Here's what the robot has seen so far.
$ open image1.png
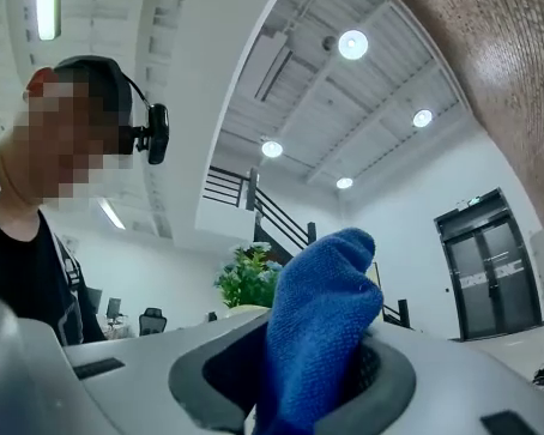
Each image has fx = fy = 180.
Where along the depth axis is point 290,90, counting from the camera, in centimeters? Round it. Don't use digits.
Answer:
Four hundred twelve centimetres
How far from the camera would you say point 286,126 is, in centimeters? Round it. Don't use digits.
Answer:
Four hundred eighty-eight centimetres
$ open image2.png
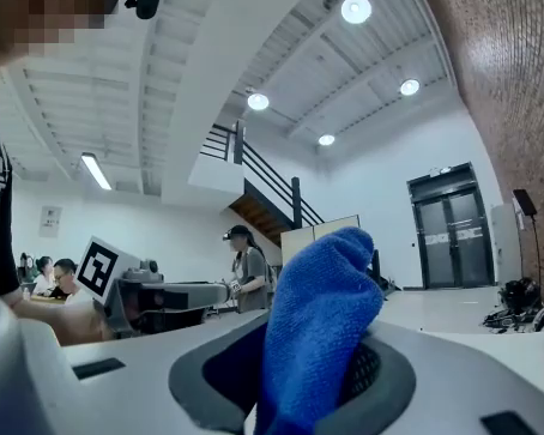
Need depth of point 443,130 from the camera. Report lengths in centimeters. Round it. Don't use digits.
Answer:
Three hundred fifty-seven centimetres
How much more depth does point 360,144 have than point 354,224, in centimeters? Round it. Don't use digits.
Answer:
Three hundred thirty-one centimetres
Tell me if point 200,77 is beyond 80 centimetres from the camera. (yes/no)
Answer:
Yes
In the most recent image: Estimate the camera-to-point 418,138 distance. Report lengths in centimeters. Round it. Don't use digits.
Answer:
Four hundred twenty-three centimetres
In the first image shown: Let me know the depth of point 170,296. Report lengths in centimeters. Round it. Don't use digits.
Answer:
Three hundred fifty-seven centimetres
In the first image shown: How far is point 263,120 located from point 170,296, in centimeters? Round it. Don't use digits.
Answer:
Five hundred fifteen centimetres
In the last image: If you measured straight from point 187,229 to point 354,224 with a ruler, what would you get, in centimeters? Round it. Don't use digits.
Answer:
Three hundred sixty-five centimetres
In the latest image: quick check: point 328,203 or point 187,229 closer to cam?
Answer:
Point 187,229
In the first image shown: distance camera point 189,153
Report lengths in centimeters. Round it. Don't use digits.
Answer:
One hundred sixty-one centimetres
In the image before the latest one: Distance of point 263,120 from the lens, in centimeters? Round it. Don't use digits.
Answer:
Five hundred centimetres
